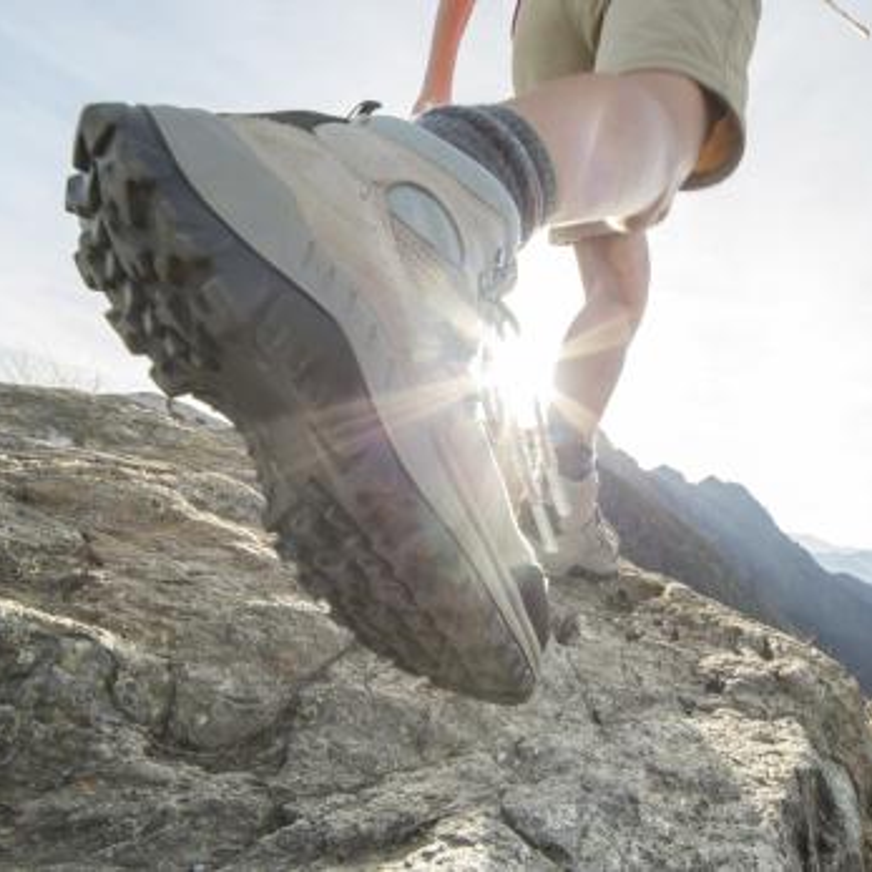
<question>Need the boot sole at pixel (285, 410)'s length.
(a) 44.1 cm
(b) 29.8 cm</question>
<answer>(b)</answer>
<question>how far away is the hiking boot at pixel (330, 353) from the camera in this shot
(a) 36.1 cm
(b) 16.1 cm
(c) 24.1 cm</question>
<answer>(a)</answer>
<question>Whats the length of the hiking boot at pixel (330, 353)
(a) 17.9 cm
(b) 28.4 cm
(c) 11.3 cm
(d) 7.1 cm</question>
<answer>(b)</answer>
